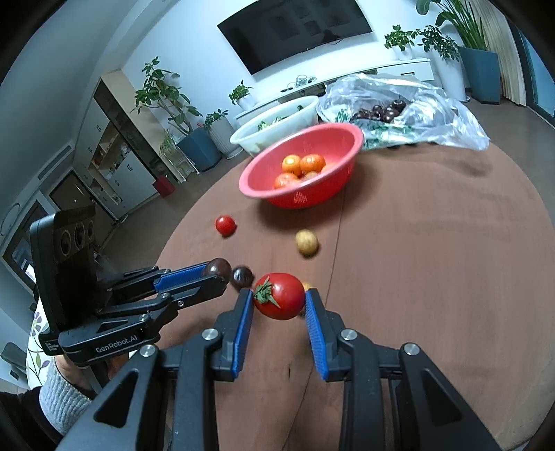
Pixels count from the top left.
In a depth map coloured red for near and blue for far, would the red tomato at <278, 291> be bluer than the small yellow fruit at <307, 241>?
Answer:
No
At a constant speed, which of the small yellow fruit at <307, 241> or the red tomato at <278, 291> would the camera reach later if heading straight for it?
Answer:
The small yellow fruit
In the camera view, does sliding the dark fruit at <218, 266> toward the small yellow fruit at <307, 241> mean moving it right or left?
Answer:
Right
